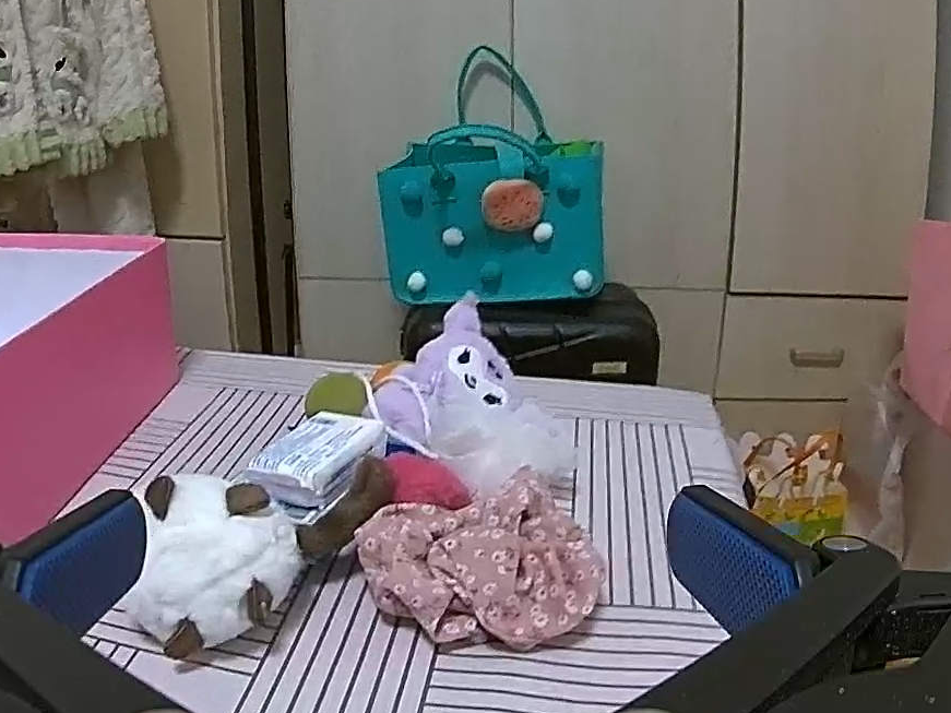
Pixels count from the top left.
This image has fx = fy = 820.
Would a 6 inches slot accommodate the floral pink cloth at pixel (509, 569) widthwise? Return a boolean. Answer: true
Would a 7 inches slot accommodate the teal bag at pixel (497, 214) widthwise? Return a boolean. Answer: false
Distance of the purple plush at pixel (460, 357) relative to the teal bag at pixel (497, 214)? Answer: 21.3 inches
